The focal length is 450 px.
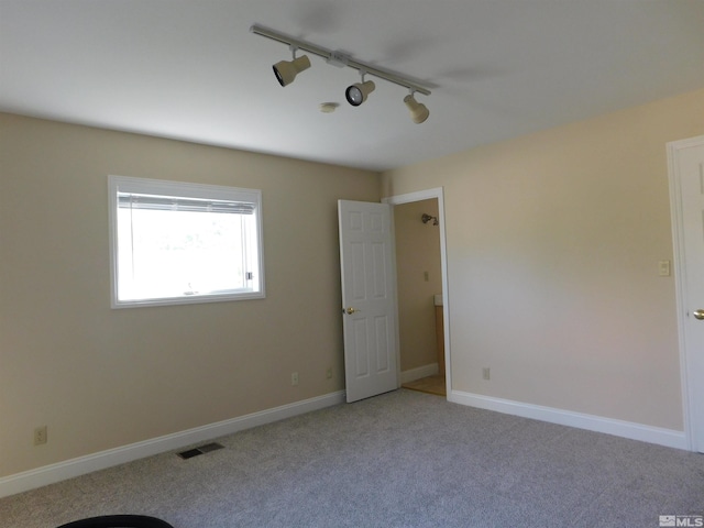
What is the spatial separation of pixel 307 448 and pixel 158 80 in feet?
8.86

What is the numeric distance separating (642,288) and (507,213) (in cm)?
124

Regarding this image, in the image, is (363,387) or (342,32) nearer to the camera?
(342,32)

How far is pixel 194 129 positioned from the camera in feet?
11.3

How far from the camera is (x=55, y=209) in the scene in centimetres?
313

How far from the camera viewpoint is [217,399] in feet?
12.6

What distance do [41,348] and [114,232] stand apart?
920mm

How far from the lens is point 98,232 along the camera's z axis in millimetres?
3297

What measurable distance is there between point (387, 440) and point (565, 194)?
2445 millimetres

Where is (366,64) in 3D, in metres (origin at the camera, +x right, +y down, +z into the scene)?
(0.08, -1.10, 2.51)

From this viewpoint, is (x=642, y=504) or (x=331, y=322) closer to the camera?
(x=642, y=504)

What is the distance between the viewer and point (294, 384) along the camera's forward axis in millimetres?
4336

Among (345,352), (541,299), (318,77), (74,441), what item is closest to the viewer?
(318,77)

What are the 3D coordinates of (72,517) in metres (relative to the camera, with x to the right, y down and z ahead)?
(-1.58, 1.44, 2.57)

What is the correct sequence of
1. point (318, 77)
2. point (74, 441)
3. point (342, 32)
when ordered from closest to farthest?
point (342, 32)
point (318, 77)
point (74, 441)

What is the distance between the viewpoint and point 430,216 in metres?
5.82

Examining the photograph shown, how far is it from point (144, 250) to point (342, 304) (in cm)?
197

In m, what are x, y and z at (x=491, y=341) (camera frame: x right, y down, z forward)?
(1.30, 0.72, 4.24)

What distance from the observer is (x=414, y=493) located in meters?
2.69

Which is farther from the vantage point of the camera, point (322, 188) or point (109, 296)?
point (322, 188)

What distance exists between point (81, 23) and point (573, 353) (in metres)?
3.86

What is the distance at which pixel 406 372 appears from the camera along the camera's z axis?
539 cm

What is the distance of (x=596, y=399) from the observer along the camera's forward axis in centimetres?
355
